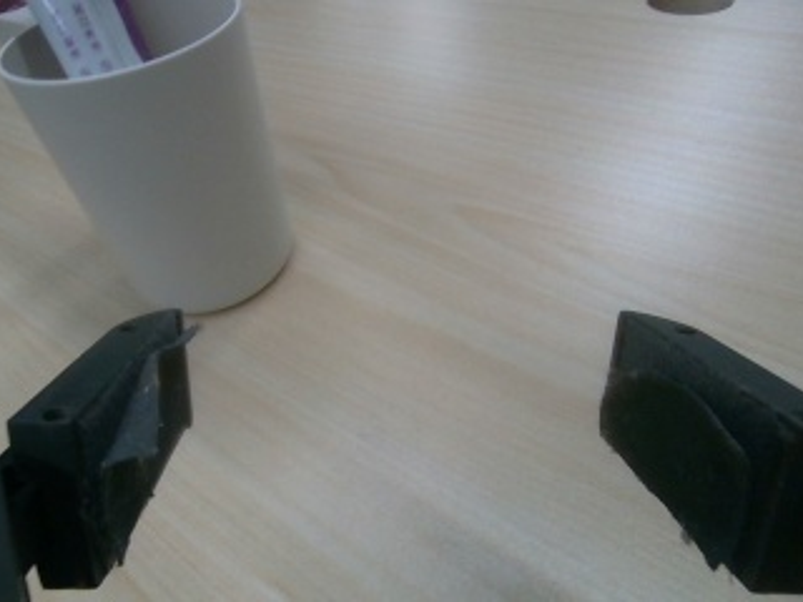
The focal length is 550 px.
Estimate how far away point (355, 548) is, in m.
0.144
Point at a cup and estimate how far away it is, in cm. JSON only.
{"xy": [151, 134], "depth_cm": 15.6}
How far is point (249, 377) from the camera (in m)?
0.189
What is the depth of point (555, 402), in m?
0.166
